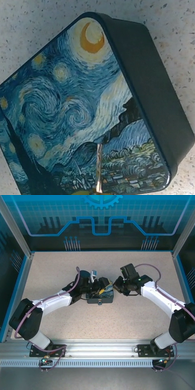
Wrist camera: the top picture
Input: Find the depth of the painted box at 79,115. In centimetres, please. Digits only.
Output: 18.1
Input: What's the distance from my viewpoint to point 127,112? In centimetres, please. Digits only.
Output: 15.7
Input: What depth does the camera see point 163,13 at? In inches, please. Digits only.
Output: 8.2
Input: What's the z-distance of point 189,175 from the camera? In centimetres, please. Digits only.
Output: 21.7
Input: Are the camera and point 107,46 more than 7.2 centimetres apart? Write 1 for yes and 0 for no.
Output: 1
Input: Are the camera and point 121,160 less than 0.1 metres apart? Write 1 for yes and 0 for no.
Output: 0
